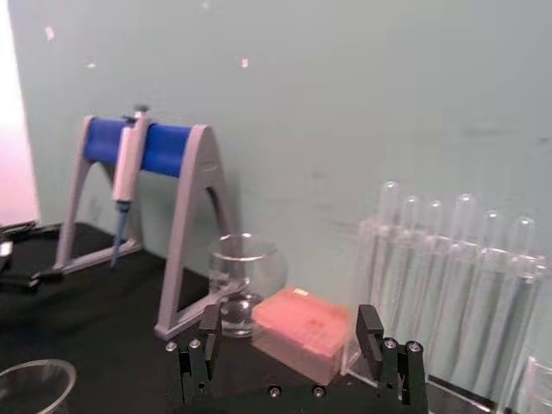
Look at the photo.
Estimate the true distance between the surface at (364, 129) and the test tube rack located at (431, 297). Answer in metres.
roughly 0.206 m

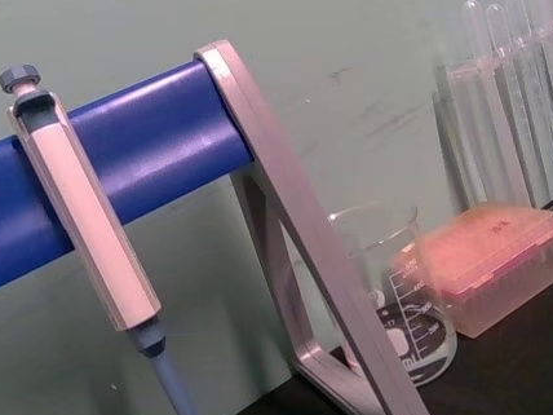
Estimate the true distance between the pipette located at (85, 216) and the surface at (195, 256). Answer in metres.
roughly 0.237 m

